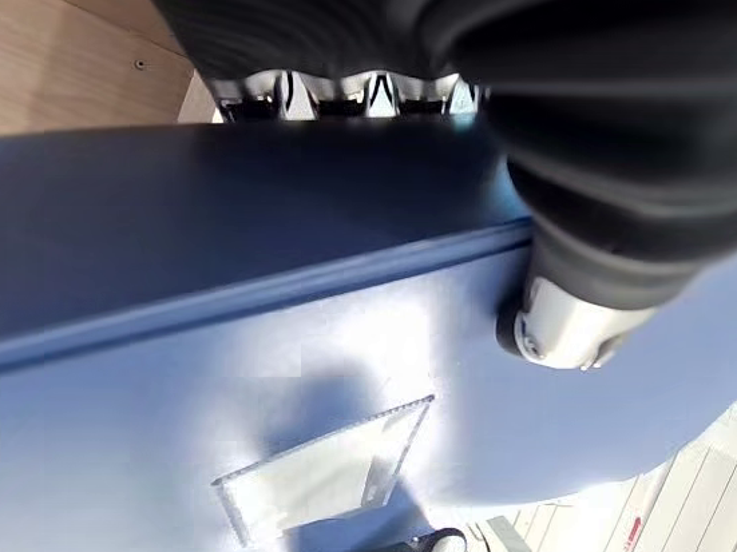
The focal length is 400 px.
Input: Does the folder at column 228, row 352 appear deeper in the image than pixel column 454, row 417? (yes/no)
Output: No.
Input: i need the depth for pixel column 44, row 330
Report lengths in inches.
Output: 2.4
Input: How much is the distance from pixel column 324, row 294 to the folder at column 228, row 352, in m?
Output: 0.021
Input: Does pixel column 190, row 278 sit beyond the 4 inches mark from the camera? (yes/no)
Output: No.
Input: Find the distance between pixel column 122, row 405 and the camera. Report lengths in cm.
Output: 7.7
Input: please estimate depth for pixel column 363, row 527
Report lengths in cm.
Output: 17.1
